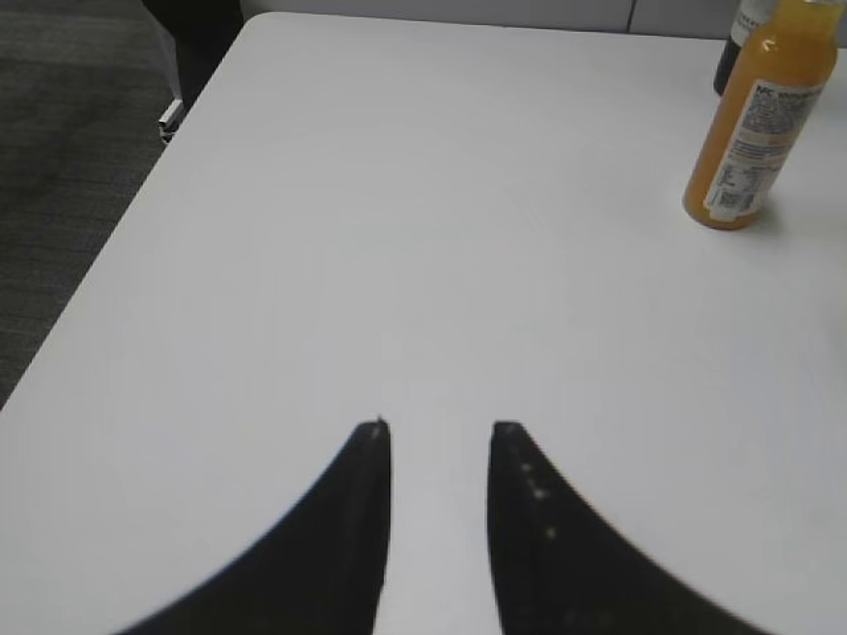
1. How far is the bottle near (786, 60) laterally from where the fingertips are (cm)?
20.7 cm to the right
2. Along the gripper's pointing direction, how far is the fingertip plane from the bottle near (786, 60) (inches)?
12.2 in
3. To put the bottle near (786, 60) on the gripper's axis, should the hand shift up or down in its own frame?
up
